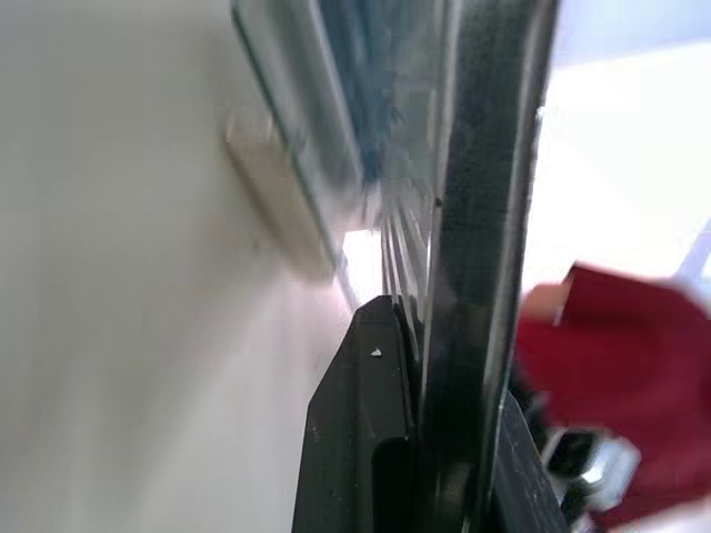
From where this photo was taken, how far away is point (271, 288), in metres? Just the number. 0.256
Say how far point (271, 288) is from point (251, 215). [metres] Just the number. 0.045
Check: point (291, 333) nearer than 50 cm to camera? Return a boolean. True
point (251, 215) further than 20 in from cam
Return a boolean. False
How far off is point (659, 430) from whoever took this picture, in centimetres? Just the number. 91.7
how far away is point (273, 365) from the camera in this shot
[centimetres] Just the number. 24.7
